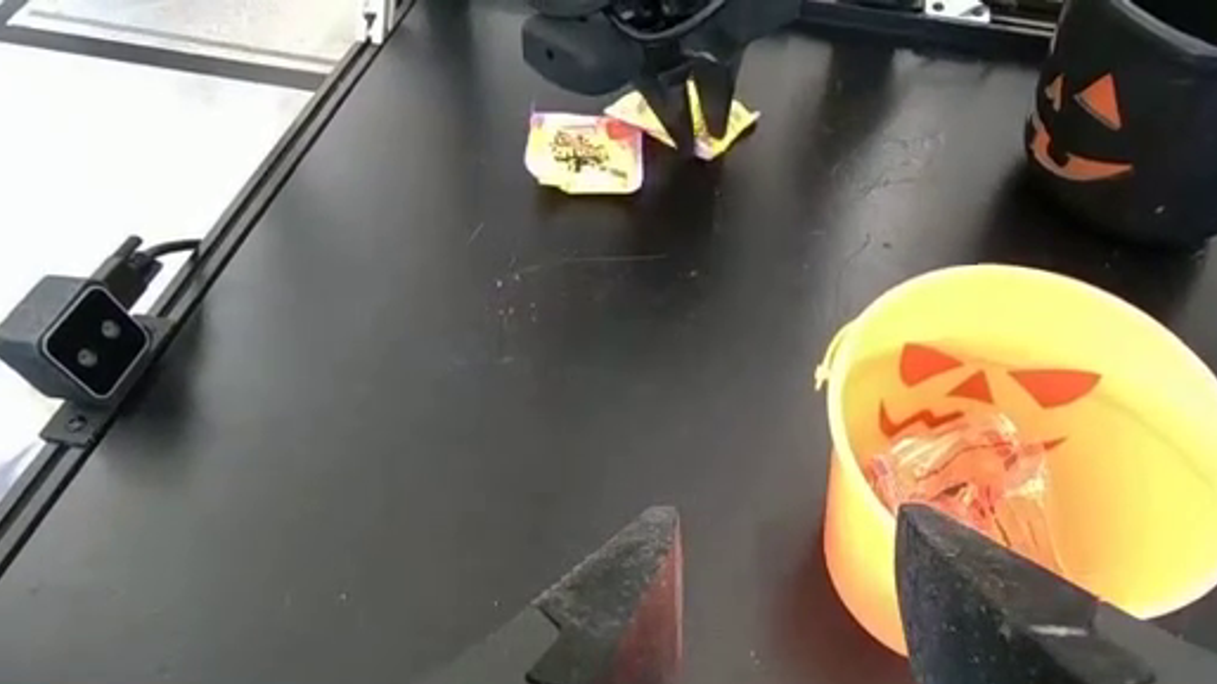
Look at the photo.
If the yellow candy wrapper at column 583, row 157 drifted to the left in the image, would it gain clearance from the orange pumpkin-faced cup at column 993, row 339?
Yes

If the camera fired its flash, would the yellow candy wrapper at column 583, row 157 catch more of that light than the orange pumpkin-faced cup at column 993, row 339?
No

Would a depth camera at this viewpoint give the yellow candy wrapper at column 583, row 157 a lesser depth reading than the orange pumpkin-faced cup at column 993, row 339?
No

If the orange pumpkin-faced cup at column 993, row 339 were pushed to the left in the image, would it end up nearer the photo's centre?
Yes

